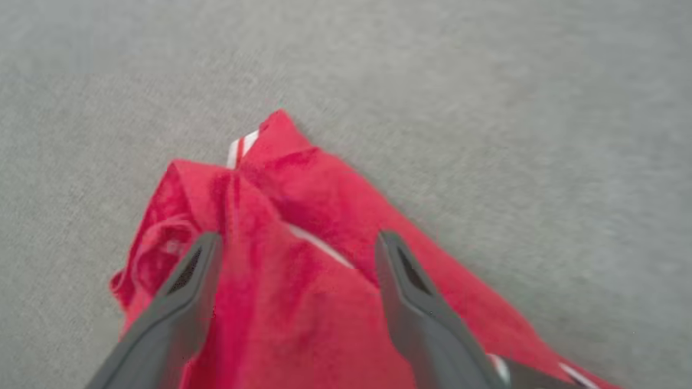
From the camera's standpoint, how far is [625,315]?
0.570 ft

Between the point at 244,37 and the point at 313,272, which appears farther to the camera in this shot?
the point at 244,37

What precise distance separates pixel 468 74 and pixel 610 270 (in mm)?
111

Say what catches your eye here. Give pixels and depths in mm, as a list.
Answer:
- red garment (305, 330): 148 mm

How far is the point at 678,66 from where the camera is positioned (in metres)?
0.21

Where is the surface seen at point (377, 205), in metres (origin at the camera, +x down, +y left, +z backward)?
(0.005, -0.013, -0.168)

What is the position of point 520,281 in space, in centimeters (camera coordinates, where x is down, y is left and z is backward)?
(3.7, -7.4, -17.8)

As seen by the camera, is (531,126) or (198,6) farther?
(198,6)

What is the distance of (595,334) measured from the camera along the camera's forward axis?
172 millimetres

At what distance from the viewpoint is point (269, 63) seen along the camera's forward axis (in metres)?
0.22

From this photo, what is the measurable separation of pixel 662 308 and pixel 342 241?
5.24 inches

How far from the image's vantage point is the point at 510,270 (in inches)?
7.07

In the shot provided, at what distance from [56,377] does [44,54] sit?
8.56 inches

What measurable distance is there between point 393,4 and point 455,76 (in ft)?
0.21

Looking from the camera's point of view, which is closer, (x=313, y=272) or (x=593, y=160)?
(x=313, y=272)

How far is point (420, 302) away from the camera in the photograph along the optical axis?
8.3 cm

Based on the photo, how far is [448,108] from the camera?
0.670 feet

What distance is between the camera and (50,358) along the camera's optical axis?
0.631 ft
